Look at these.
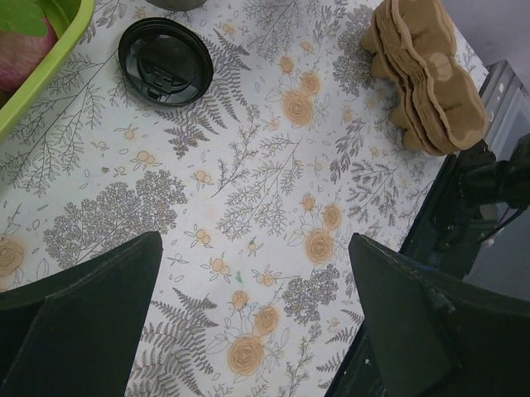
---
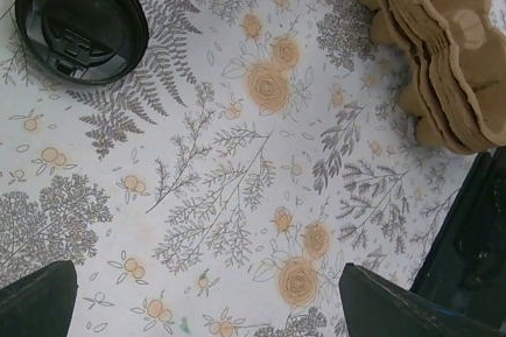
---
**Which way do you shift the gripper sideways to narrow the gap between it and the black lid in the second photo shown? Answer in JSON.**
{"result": "left"}

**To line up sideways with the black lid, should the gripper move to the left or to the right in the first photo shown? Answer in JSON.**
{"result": "left"}

